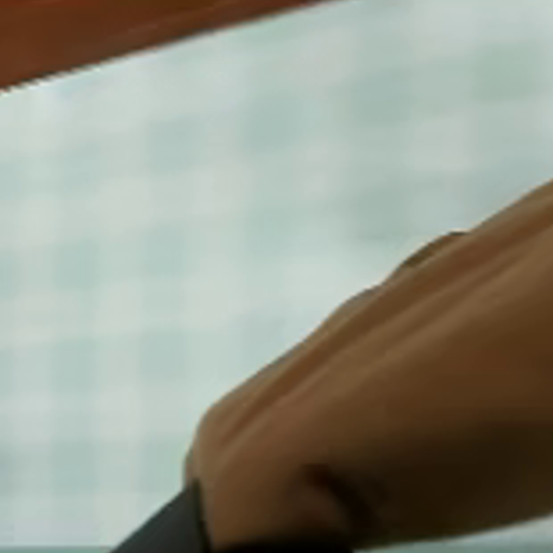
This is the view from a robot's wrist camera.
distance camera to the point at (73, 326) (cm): 63.6
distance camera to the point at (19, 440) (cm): 64.0
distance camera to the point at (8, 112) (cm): 68.3
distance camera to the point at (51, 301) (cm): 64.6
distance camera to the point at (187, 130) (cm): 61.9
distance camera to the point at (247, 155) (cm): 59.8
